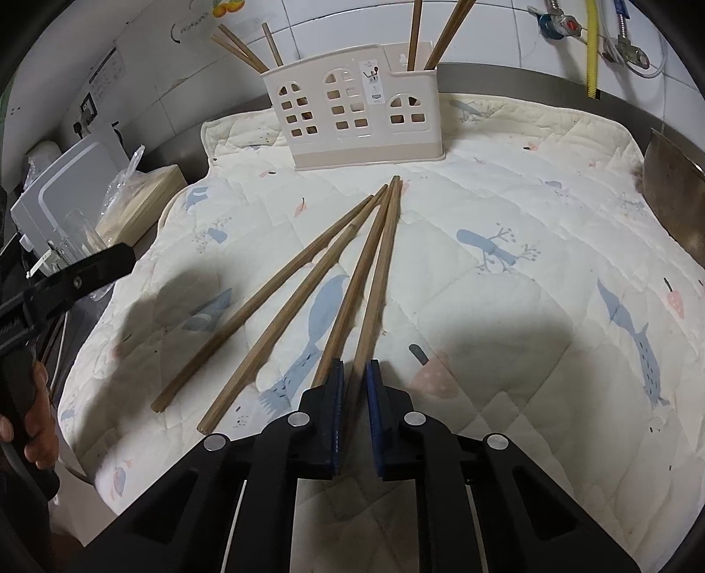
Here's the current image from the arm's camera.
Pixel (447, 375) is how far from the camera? Pixel (447, 375) sits about 11.7 cm away.
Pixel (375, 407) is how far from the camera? Pixel (375, 407) sits about 8.9 cm away.
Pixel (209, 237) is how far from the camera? Pixel (209, 237) sits about 26.1 cm away.
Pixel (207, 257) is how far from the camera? Pixel (207, 257) sits about 23.3 cm away.
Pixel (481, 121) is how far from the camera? Pixel (481, 121) sits about 28.1 cm away.
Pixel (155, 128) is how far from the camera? Pixel (155, 128) sits about 40.0 cm away.
